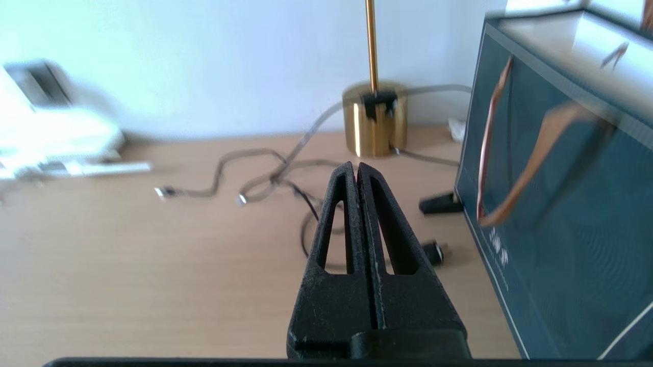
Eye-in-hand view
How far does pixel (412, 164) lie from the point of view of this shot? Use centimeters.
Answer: 60.1 cm.
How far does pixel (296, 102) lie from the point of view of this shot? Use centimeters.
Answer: 69.2 cm.
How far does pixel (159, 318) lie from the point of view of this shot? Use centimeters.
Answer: 40.1 cm.
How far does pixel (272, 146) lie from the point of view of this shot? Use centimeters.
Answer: 69.6 cm.
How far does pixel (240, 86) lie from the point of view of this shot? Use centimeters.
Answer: 67.3 cm.
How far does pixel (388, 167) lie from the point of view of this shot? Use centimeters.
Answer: 60.2 cm.
